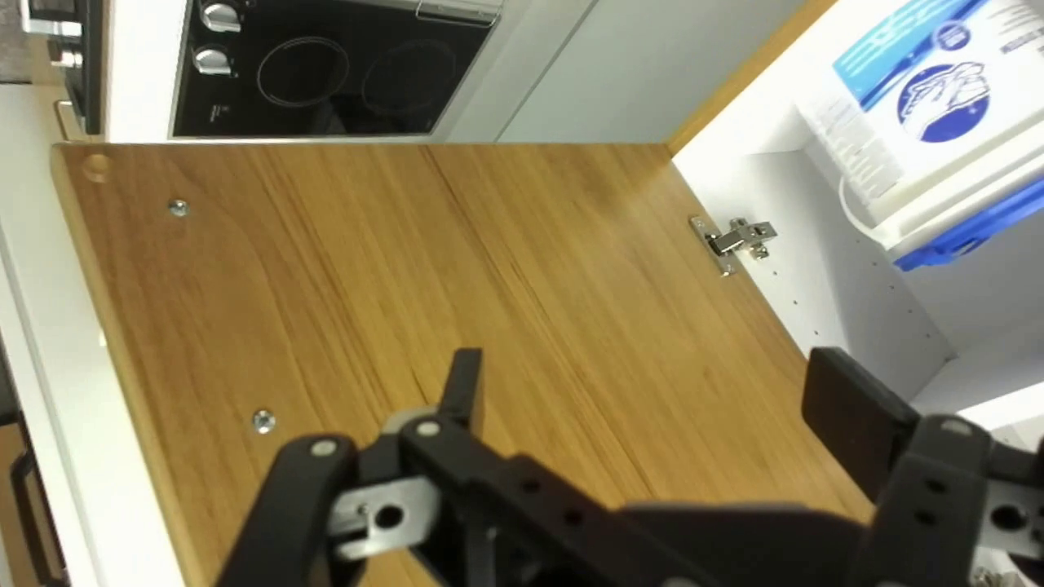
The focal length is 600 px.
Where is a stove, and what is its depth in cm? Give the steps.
Position in the image: (326, 74)
Edges: (180, 68), (468, 68)
Span in pixels = 468 - 180 = 288 px
Actual span ~ 49.5 cm
Distance = focal length * actual span / span in pixels = 600 * 49.5 / 288 = 103.1 cm
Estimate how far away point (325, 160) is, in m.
0.314
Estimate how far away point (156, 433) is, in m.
0.212
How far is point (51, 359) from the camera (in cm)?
124.5
